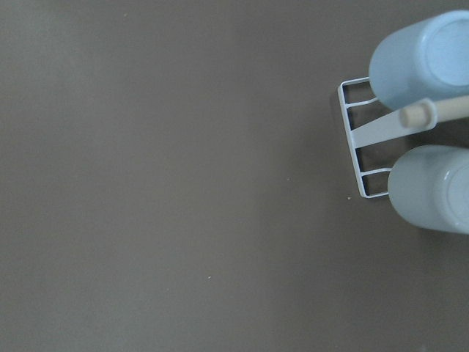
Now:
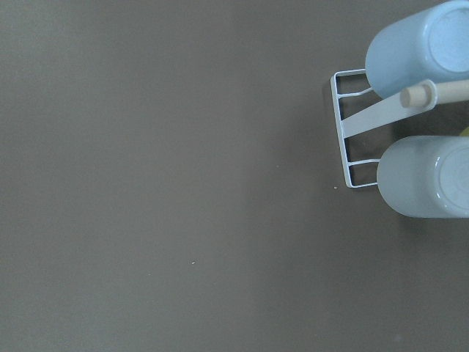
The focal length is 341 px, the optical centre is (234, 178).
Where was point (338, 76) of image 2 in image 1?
[345, 85]
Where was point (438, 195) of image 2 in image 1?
[447, 213]
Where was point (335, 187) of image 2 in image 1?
[348, 197]
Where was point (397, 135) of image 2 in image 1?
[414, 140]
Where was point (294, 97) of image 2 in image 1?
[301, 109]
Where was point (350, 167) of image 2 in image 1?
[363, 177]
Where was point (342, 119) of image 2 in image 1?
[352, 129]
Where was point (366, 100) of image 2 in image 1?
[377, 108]
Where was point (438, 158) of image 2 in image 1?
[447, 173]
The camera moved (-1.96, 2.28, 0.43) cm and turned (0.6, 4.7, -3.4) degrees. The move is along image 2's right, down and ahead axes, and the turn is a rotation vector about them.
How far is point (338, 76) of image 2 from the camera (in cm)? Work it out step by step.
Same point in image 1: (345, 85)
Lens distortion: small
With the camera's turn undone = (345, 85) rotated by (-0.6, -4.7, 3.4) degrees = (320, 97)
Disparity in y = 97 - 76 = 21 px
Pixels from centre = 97 - 178 = -81 px
Depth = (focal length · move down - pixels from centre · move ahead) / disparity = (341 · 2.28 - (-81) · 0.43) / 21 = (777.48 - (-34.83)) / 21 = 812.31 / 21 = 38.7 cm
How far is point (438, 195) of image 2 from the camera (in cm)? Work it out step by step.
Same point in image 1: (447, 213)
Lens distortion: small
With the camera's turn undone = (447, 213) rotated by (-0.6, -4.7, 3.4) degrees = (408, 226)
Disparity in y = 226 - 195 = 31 px
Pixels from centre = 226 - 178 = 48 px
Depth = (focal length · move down - pixels from centre · move ahead) / disparity = (341 · 2.28 - 48 · 0.43) / 31 = (777.48 - 20.64) / 31 = 756.84 / 31 = 24.4 cm
